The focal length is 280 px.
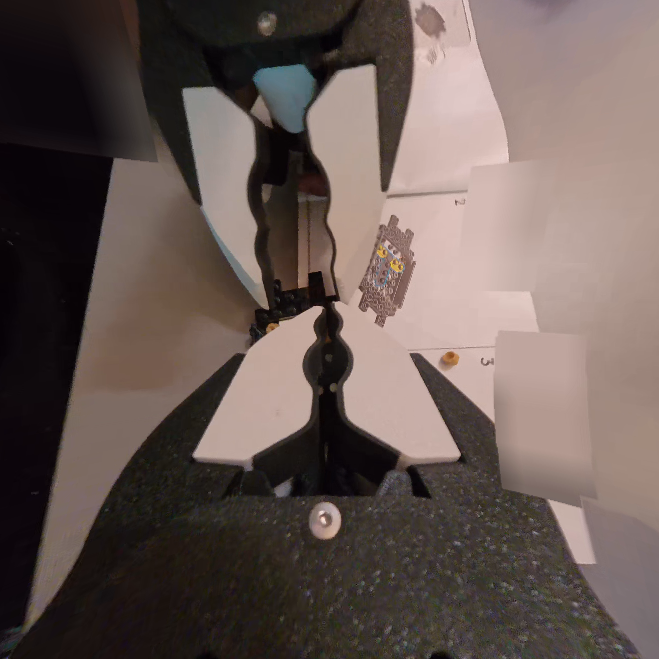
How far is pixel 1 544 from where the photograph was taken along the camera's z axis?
153 millimetres

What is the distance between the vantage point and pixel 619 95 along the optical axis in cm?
17.9

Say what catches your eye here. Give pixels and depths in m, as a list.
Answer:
- black assembly [292,296]: 0.155 m

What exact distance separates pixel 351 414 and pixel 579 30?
0.31 meters

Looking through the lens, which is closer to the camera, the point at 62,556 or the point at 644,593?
the point at 644,593

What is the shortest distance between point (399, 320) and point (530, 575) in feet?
0.39

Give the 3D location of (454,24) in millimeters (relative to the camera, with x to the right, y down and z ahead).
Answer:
(94, -230, 208)

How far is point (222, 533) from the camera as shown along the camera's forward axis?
4.8cm

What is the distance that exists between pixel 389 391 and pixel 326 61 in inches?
4.68

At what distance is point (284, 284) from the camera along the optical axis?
0.17 meters

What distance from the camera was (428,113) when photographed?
189 mm

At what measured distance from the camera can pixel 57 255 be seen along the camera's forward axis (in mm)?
182

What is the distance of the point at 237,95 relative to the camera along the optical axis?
0.12 meters

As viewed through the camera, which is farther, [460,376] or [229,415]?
[460,376]

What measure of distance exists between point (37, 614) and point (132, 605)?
174 millimetres

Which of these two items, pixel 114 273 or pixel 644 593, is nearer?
pixel 644 593

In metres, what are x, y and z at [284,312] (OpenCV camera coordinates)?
(-0.025, -0.009, 0.154)

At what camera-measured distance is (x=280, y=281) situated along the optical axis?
16.0 centimetres
